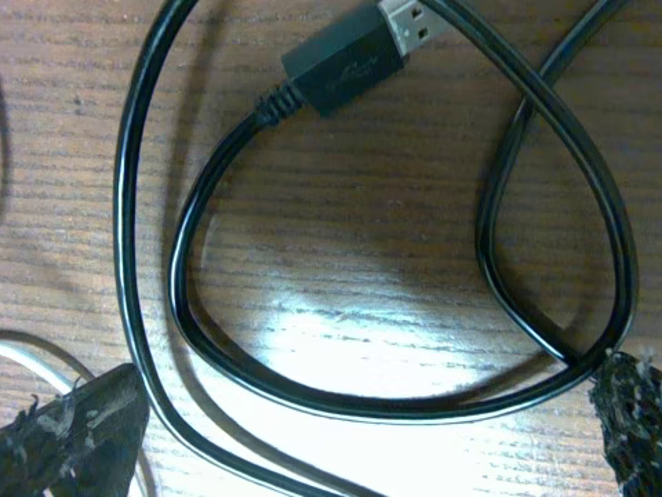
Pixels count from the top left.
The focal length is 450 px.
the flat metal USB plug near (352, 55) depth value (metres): 0.091
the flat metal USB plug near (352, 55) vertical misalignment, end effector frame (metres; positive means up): 0.069
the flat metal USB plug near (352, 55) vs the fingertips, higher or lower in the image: higher
